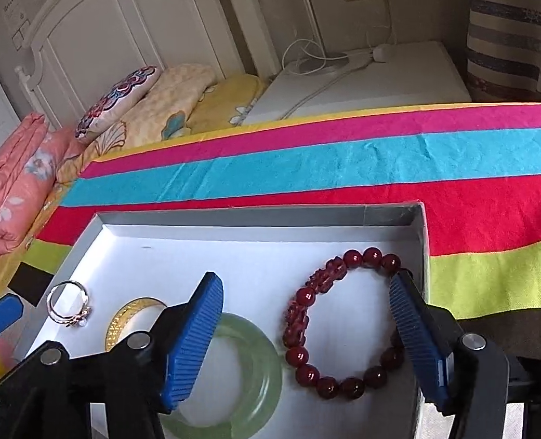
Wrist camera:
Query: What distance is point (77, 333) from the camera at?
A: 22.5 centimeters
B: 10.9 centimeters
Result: A
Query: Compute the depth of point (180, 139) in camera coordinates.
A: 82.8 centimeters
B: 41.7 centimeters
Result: B
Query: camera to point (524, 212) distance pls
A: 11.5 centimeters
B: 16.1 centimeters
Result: B
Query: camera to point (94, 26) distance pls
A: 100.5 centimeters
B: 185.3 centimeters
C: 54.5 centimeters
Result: A
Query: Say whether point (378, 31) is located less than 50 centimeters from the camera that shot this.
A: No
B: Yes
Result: A
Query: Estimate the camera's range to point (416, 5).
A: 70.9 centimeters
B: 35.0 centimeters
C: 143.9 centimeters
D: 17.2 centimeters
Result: A
